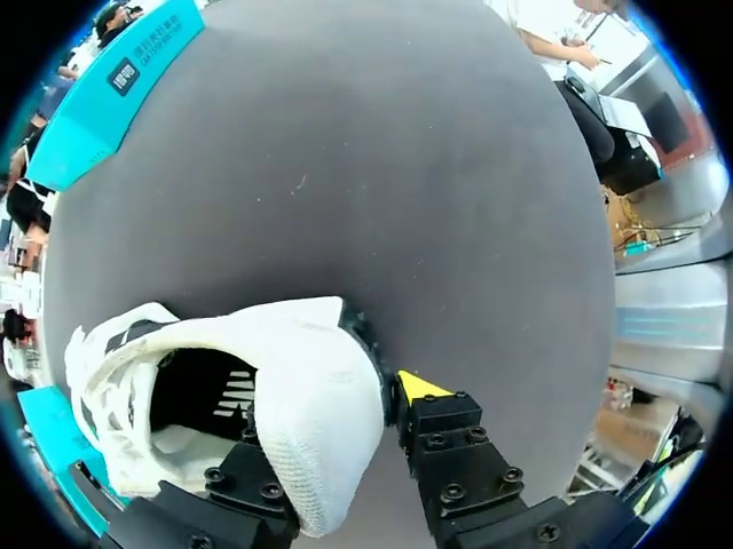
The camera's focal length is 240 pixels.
Input: Does the spot at pixel (x=375, y=184) sit beyond the 9 cm mark from the camera?
Output: Yes.
Input: i need the depth for the spot at pixel (x=455, y=276)
Output: 16.1 cm.
Input: Please estimate how far the spot at pixel (x=375, y=184) lies from the spot at pixel (x=452, y=367).
Output: 14.2 cm.
Input: Find the distance between the spot at pixel (x=288, y=238) and the camera.
Output: 15.9 cm.
Input: In this photo, does the spot at pixel (x=452, y=367) lie less than 7 cm from the point the shot was taken from?
Output: No.
Input: Less than 40 cm between the lens and the spot at pixel (x=198, y=173)?
Output: Yes.
